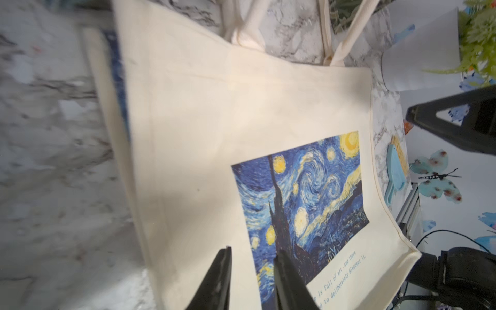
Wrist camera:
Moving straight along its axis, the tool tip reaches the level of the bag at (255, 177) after 6.6 centimeters.
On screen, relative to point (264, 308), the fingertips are higher.
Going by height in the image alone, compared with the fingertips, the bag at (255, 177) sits higher.
